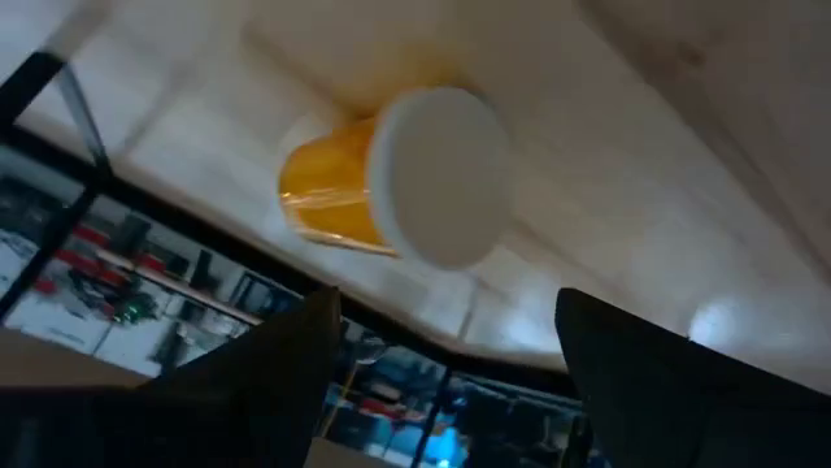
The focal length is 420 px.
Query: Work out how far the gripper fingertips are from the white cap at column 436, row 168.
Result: 37 millimeters
